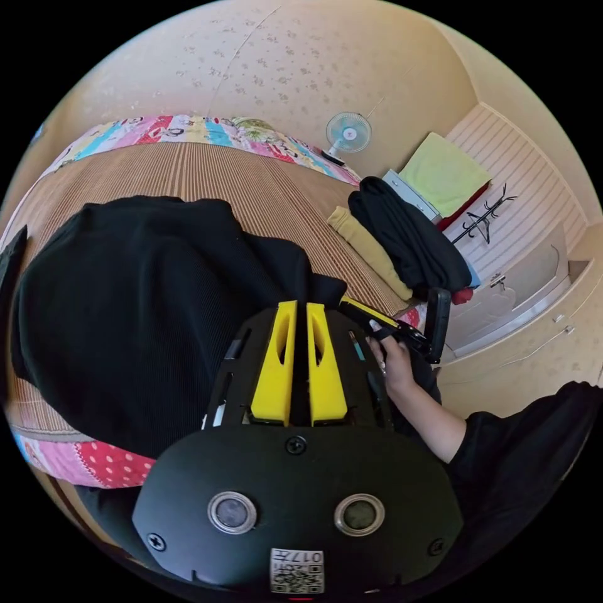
Can you tell if the spot at pixel (412, 303) is closer to the camera than the spot at pixel (446, 382)?
(A) Yes
(B) No
Answer: (A)
In this picture, how far from the camera is the spot at pixel (453, 334)?
(A) 209.8 cm
(B) 428.7 cm
Answer: (A)
For this image, determine the depth of the spot at pixel (451, 269).
(A) 79.8 cm
(B) 43.2 cm
Answer: (B)
is the spot at pixel (306, 154) more distant from the lens than the spot at pixel (439, 235)
(A) Yes
(B) No
Answer: (A)
What distance separates the spot at pixel (268, 228) from the camera?
(A) 7.7 cm
(B) 13.4 cm
(C) 41.1 cm
(D) 23.5 cm
Answer: (C)
